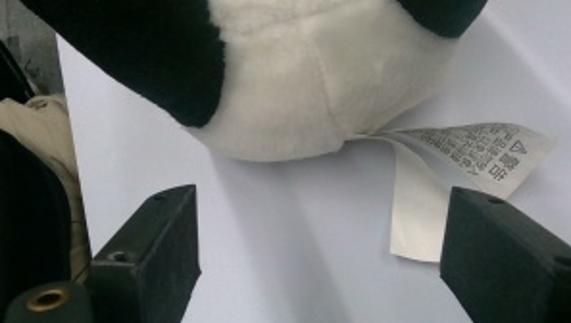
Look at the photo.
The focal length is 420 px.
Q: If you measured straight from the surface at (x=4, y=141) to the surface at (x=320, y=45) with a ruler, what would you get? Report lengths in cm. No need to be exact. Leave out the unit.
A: 32
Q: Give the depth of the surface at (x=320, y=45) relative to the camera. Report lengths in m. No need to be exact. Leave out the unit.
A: 0.14
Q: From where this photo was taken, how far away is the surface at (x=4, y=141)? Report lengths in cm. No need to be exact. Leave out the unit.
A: 34
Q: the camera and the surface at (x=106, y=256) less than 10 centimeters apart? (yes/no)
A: Yes
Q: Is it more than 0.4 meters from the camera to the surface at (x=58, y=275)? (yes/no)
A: No
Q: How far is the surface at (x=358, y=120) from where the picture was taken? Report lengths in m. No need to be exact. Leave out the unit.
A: 0.16
